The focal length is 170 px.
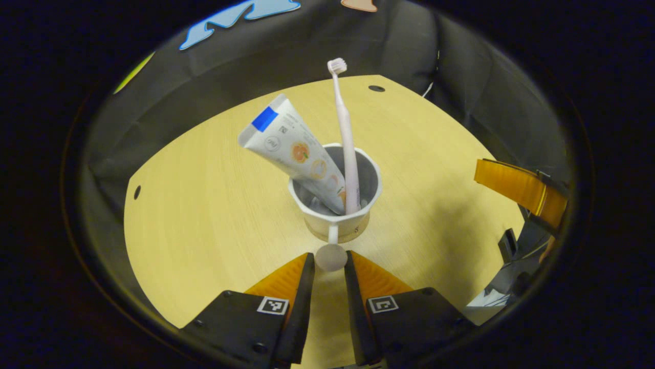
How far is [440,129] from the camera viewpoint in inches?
13.35

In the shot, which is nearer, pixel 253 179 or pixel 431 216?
pixel 431 216

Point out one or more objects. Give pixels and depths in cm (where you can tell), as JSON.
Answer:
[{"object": "wooden desktop", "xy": [204, 215], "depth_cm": 23.3}, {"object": "toothbrush", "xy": [346, 148]}, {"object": "toothpaste", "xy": [291, 148]}, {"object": "cup", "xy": [348, 224]}]

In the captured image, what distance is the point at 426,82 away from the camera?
529 mm

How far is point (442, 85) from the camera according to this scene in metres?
0.468

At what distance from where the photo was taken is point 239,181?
0.877 ft

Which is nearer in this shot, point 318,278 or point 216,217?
point 318,278

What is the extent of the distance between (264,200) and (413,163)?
0.280 metres

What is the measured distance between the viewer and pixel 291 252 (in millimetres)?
199

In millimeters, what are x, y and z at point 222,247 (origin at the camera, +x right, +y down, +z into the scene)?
(-168, 111, 204)

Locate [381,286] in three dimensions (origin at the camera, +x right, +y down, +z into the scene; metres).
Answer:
(0.033, 0.069, 0.077)

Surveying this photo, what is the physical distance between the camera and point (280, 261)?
194 millimetres

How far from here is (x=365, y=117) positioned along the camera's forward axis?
359mm

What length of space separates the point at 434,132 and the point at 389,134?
0.145m

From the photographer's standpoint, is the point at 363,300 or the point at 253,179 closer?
the point at 363,300

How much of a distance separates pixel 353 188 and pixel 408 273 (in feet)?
0.595

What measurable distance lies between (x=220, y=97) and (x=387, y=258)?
2.181 feet

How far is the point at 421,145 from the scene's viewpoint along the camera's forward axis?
30.6 centimetres
